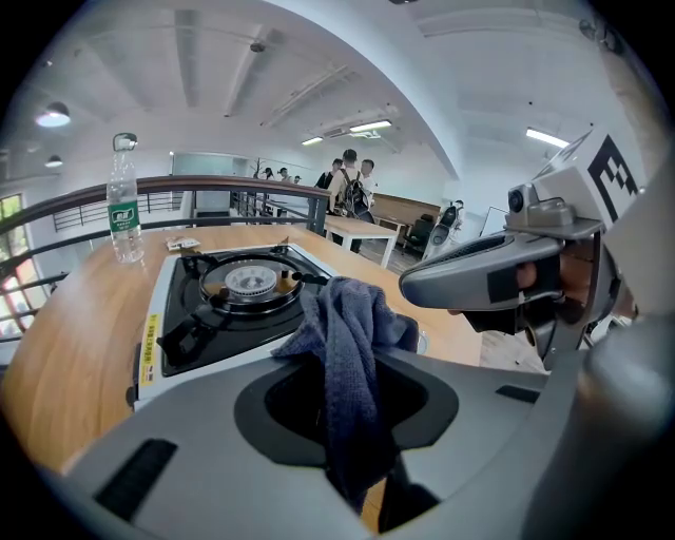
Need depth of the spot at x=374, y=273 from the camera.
19.0 in

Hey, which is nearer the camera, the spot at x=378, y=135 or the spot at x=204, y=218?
the spot at x=204, y=218

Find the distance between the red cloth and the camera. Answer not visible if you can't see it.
not visible

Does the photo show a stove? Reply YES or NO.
YES

